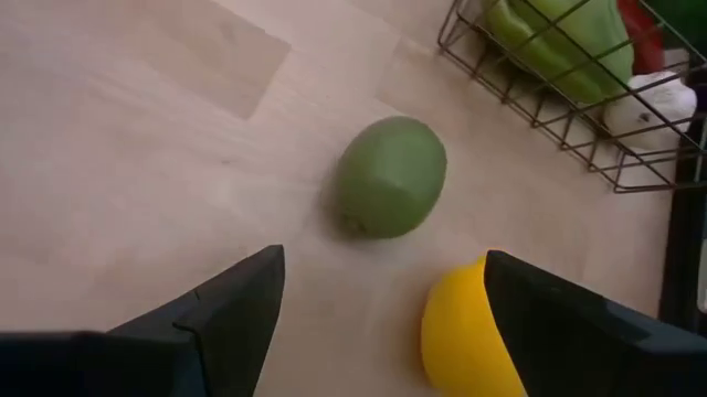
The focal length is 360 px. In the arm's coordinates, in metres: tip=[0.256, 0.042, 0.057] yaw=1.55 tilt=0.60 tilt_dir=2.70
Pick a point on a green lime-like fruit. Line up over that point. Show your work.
Green lime-like fruit: at (391, 178)
Where the gripper would land: (334, 261)
Error right in the picture ≈ 0.016 m
Error up in the picture ≈ 0.036 m
Picture right, in the arm's axes = (cos(yaw), sin(yaw)) = (cos(1.55), sin(1.55)) = (0.021, 1.000)
Picture up, in the arm's axes = (-sin(yaw), cos(yaw)) = (-1.000, 0.021)
Move = error right × picture right + error up × picture up = 0.016 × (0.021, 1.000) + 0.036 × (-1.000, 0.021) = (-0.036, 0.017) m
Target = tip + move = (0.256, 0.042) + (-0.036, 0.017) = (0.220, 0.059) m
Distance to move = √((-0.036)² + 0.017²) = 0.040 m
Lined up before moving (within 0.02 m)? 0.040 ≥ 0.02, so no
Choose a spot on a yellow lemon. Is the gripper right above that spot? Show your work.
Yellow lemon: at (464, 338)
Where the gripper would land: (334, 261)
Error right in the picture ≈ 0.052 m
Error up in the picture ≈ -0.033 m
Picture right, in the arm's axes = (cos(yaw), sin(yaw)) = (cos(1.55), sin(1.55)) = (0.021, 1.000)
Picture up, in the arm's axes = (-sin(yaw), cos(yaw)) = (-1.000, 0.021)
Move = error right × picture right + error up × picture up = 0.052 × (0.021, 1.000) + (-0.033) × (-1.000, 0.021) = (0.034, 0.051) m
Target = tip + move = (0.256, 0.042) + (0.034, 0.051) = (0.290, 0.093) m
Distance to move = √(0.034² + 0.051²) = 0.061 m
Lined up (within 0.02 m)? 0.061 ≥ 0.02, so no
